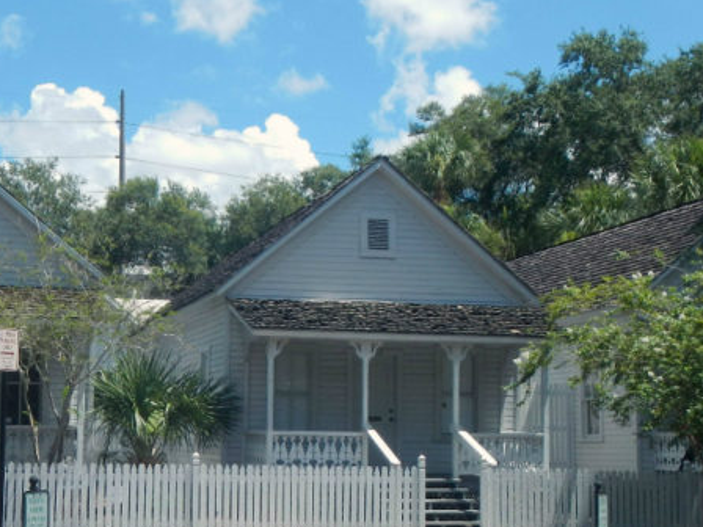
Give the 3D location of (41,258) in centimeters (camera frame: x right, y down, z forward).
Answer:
(-527, -9, 2147)

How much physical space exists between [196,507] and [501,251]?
72.4 ft

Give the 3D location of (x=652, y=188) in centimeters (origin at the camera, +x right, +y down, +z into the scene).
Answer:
(847, -210, 3711)

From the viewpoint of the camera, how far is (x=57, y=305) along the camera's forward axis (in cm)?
2007

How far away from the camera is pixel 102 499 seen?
18.3 meters

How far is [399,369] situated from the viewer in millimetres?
25594

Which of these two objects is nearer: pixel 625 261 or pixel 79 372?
pixel 79 372

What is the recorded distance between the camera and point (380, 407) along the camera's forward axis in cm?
2549

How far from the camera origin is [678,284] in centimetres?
2614

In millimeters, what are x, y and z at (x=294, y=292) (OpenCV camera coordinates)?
(-1114, 562, 24749)

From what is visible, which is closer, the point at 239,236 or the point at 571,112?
the point at 571,112

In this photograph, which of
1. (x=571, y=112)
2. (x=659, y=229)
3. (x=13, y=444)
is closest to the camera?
(x=13, y=444)

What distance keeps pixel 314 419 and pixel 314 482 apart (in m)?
6.00

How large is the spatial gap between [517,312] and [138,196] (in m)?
41.3

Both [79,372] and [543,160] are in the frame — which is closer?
[79,372]

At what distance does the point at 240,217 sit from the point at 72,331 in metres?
46.4

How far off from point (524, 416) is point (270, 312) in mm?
7194

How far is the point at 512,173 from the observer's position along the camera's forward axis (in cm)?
5147

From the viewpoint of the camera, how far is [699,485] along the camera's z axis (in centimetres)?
2015

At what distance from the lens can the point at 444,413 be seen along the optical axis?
84.2 ft

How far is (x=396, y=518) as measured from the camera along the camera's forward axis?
19.4 m

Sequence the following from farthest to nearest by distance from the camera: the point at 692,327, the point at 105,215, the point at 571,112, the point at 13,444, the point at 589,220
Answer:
the point at 105,215, the point at 571,112, the point at 589,220, the point at 13,444, the point at 692,327

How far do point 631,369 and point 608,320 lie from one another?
1.25 metres
